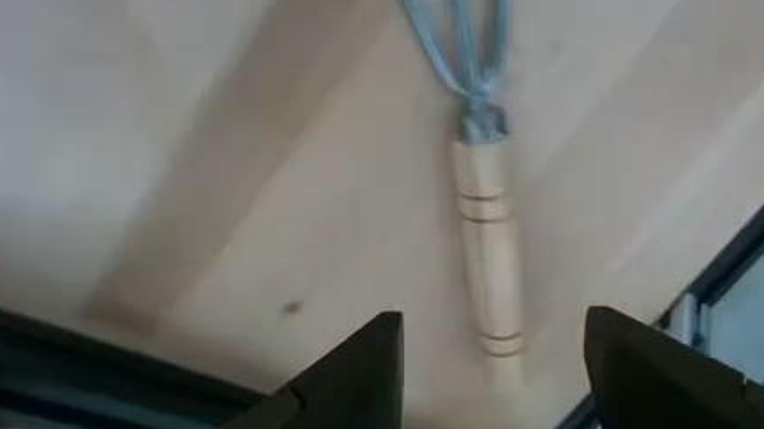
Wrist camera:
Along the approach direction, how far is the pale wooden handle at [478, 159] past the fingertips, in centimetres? 7.9
